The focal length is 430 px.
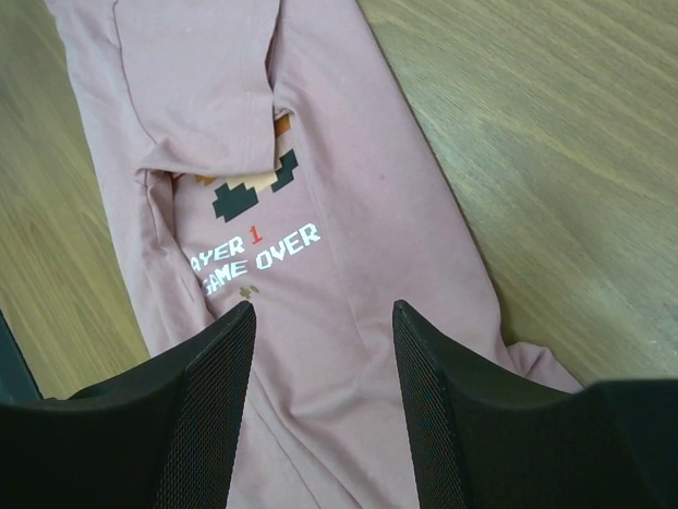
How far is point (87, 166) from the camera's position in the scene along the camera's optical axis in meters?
0.408

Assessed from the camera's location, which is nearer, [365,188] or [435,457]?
[435,457]

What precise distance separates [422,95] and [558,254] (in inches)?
4.79

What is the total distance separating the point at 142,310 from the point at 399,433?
23.1 centimetres

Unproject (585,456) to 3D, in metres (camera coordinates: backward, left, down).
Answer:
(-0.040, -0.023, 0.019)

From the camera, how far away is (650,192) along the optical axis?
207mm

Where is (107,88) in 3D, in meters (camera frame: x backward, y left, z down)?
(-0.386, 0.211, -0.151)

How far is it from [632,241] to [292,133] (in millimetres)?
212

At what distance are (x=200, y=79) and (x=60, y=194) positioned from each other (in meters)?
0.213

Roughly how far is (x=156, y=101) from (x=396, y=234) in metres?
0.237

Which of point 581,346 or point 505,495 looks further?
point 581,346

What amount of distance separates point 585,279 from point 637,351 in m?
0.042

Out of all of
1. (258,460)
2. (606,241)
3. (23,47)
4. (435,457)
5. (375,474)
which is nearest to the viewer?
(435,457)

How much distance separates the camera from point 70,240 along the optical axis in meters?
0.420

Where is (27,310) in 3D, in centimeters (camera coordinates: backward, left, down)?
(-45.3, 33.4, 6.0)

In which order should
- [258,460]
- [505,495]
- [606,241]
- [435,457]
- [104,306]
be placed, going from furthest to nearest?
1. [104,306]
2. [258,460]
3. [606,241]
4. [435,457]
5. [505,495]

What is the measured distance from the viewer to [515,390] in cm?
7.3

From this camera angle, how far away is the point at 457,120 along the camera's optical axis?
25.0 cm

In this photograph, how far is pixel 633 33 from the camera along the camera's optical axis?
0.211m

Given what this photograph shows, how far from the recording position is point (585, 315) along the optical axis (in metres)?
0.219

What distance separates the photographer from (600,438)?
0.037m

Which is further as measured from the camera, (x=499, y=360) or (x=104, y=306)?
(x=104, y=306)

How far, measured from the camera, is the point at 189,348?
0.338 ft
